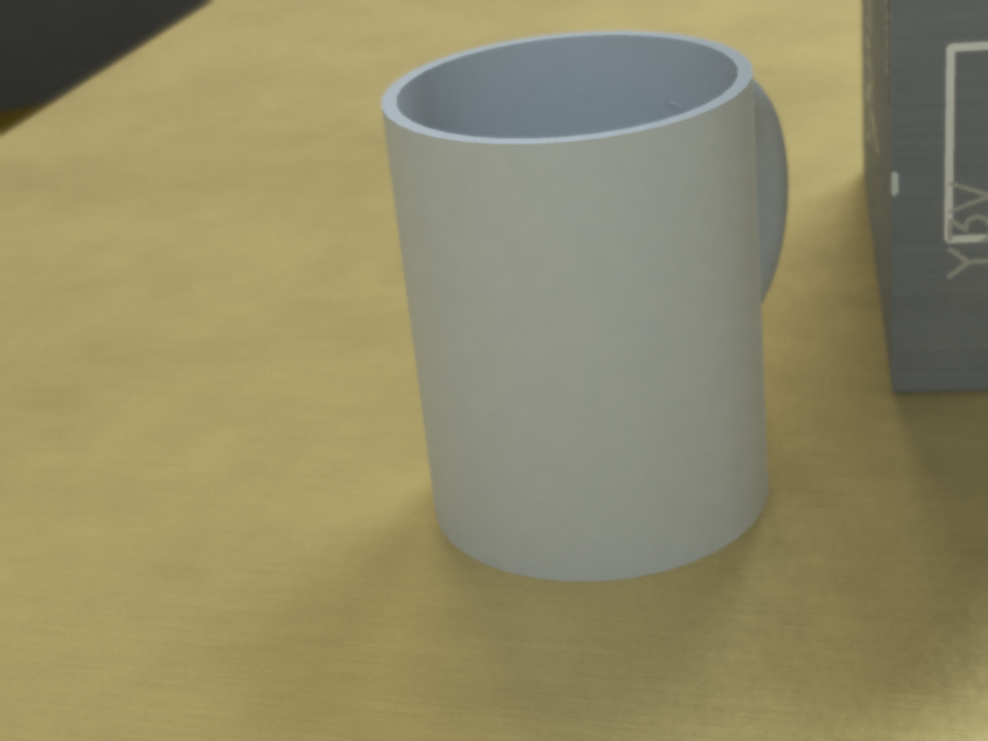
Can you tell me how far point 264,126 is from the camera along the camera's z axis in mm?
687

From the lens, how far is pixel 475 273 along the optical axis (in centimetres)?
34.9

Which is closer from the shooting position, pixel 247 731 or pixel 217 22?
pixel 247 731

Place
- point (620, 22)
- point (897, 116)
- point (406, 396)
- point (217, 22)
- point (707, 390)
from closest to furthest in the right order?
point (707, 390)
point (897, 116)
point (406, 396)
point (620, 22)
point (217, 22)

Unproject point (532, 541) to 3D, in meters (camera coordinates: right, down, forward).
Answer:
(0.008, 0.036, 0.372)

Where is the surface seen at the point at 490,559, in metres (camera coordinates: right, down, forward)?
(-0.001, 0.041, 0.381)

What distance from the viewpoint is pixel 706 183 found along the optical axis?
1.128 feet

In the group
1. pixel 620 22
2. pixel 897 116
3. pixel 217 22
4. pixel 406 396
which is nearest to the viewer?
pixel 897 116

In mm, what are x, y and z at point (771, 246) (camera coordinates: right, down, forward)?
(67, -30, 428)

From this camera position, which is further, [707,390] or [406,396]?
[406,396]

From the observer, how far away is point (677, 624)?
1.164 feet

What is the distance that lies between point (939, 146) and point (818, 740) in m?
0.15

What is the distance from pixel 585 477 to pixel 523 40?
10.3 cm

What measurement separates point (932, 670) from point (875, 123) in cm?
19.4

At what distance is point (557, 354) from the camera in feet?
1.15

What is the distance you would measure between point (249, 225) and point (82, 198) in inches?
3.11

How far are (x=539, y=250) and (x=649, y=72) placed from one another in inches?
2.89

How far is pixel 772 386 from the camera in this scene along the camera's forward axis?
44.5 centimetres

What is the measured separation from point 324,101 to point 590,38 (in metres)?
0.33

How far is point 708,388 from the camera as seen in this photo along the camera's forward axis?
0.36m

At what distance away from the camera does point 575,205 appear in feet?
1.10

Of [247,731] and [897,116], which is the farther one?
[897,116]

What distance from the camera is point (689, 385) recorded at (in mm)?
358
